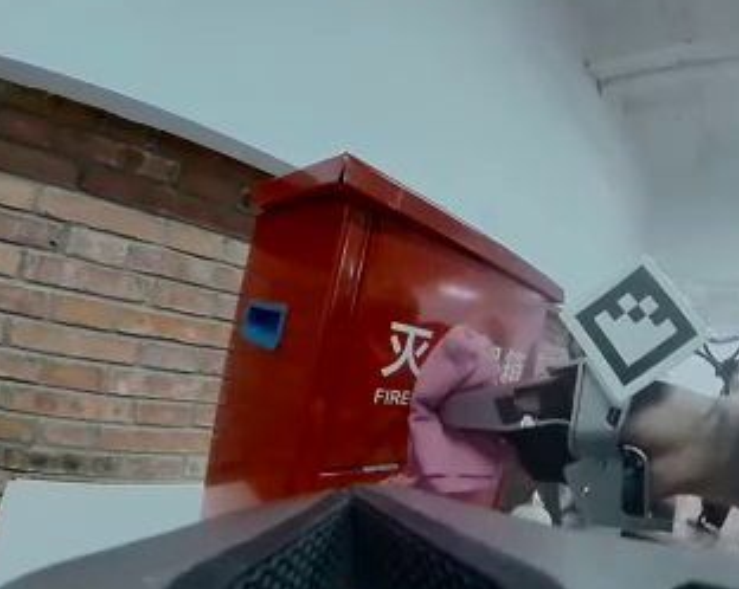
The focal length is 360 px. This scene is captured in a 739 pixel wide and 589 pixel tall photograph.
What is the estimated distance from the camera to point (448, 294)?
1.015 feet

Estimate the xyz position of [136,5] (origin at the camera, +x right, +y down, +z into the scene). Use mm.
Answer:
(-373, -481, 433)

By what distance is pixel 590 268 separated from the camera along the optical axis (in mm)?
1734

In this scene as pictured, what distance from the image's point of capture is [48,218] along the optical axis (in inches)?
18.85

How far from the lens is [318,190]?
0.254 m

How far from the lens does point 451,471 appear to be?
25.5cm

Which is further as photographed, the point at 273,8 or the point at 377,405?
the point at 273,8

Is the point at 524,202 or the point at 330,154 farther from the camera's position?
the point at 524,202

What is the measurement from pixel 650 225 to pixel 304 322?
367.4 centimetres

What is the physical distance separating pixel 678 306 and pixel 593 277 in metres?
1.905

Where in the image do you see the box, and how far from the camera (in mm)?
(328, 341), 240 mm

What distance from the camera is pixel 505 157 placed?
1.129m

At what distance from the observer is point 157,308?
613 millimetres

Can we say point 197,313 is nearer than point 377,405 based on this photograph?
No

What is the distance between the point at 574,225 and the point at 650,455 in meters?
1.627

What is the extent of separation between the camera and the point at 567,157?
1.476m

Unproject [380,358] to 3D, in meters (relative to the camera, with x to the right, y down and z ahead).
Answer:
(0.008, 0.048, 0.268)

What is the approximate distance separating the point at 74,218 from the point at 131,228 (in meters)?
0.102
